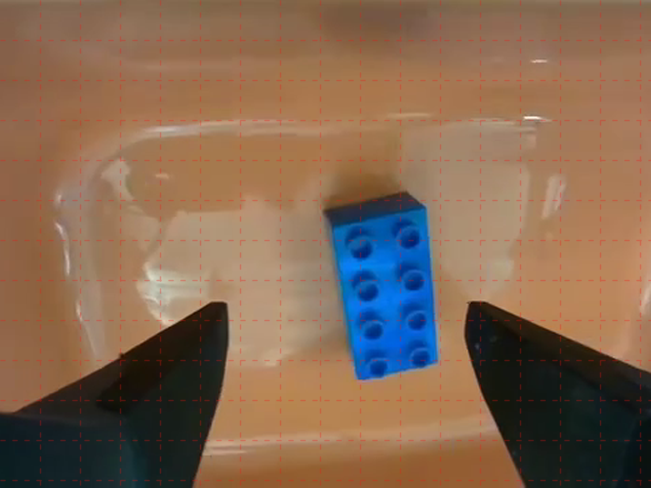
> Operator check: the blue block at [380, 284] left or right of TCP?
right
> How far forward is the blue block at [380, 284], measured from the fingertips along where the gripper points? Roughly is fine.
about 51 mm
